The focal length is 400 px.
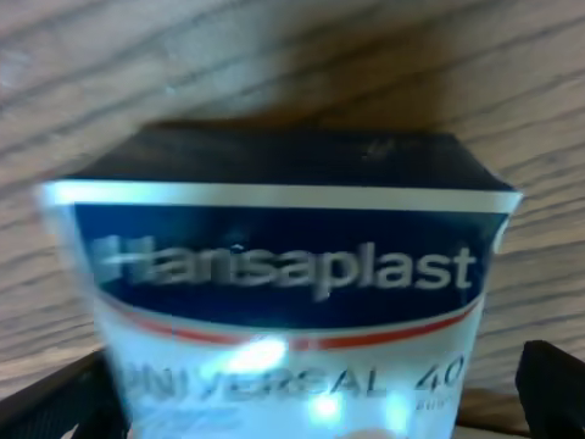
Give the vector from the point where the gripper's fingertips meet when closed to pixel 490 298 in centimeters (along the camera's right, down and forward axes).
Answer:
(5.3, -1.1, 2.0)

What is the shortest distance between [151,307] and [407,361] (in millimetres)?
47

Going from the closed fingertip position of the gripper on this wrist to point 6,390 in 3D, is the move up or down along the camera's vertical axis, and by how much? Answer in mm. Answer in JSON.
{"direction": "down", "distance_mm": 24}

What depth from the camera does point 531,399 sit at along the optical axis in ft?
0.274

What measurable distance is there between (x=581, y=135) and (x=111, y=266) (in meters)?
0.110

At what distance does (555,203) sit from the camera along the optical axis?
101mm

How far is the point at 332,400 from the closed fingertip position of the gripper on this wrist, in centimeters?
1.8

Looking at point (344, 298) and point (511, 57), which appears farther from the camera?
point (511, 57)

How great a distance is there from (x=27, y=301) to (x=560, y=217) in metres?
0.157

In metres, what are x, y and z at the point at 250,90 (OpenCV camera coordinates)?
(-0.010, -0.031, 0.095)

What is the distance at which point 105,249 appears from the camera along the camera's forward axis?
6.8cm

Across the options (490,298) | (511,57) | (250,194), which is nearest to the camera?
(250,194)

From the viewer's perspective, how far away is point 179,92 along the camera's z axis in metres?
0.096

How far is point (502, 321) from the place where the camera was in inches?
4.67

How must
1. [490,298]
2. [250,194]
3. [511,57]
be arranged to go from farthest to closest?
[490,298]
[511,57]
[250,194]

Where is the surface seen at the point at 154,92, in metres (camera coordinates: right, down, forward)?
(-0.033, -0.030, 0.096)

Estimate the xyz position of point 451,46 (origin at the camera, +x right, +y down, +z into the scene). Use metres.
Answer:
(0.037, -0.040, 0.088)

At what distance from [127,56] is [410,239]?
0.250ft

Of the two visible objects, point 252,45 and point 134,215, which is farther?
point 252,45

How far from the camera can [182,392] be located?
77 millimetres

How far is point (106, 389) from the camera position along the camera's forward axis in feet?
0.281

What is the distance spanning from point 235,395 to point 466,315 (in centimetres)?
4.6

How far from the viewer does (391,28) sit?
0.285 feet

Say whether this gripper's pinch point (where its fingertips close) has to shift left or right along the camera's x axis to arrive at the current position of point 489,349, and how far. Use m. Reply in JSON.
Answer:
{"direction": "right", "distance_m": 0.056}

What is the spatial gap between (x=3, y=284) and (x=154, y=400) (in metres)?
0.074

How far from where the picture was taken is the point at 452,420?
0.087m
